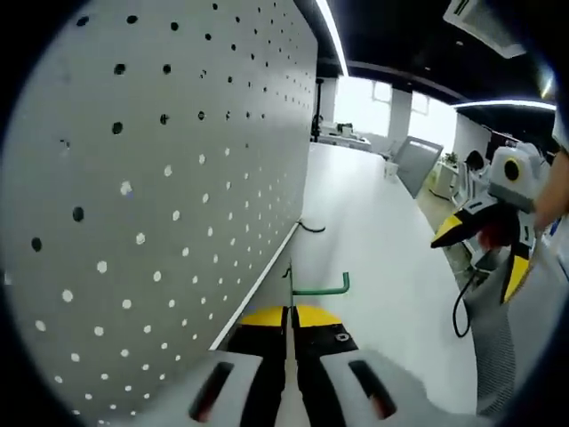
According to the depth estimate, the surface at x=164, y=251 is 8.8 centimetres from the camera.
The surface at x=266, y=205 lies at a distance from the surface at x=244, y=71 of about 14.3 centimetres.
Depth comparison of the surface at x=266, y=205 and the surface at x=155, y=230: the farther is the surface at x=266, y=205.
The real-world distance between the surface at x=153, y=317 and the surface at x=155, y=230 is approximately 5.6 centimetres.
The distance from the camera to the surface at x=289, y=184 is 27.8 centimetres.
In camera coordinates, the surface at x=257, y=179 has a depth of 17.8 centimetres.
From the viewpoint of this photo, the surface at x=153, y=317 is 8.2 centimetres away.
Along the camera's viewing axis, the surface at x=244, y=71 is 10.7 centimetres out.
